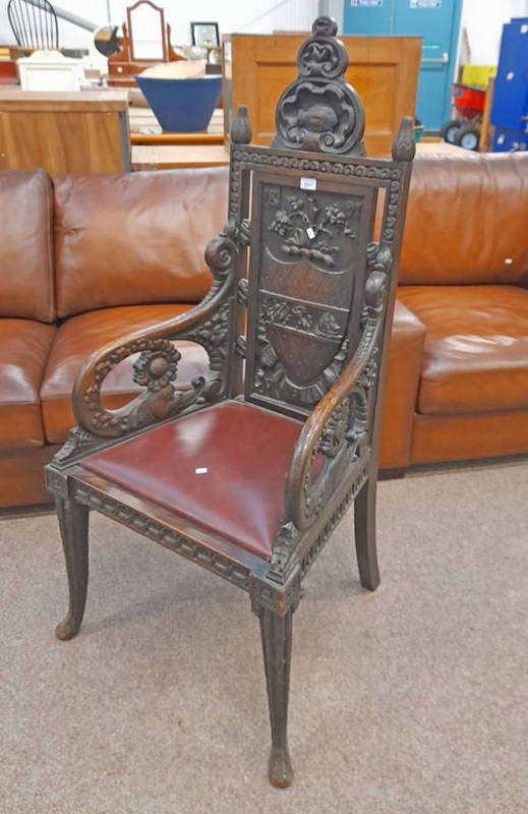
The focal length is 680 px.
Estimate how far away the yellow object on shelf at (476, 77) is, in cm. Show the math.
Edge pixels: (461, 76), (495, 76)
Real span ≈ 35.2 cm
Span in pixels = 495 − 461 = 34 px
Depth = focal length × real span / span in pixels = 680 × 35.2 / 34 = 704.0 cm
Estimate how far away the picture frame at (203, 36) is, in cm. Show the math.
Edge pixels: (190, 35), (219, 35)
Real span ≈ 29.5 cm
Span in pixels = 219 − 190 = 29 px
Depth = focal length × real span / span in pixels = 680 × 29.5 / 29 = 691.7 cm
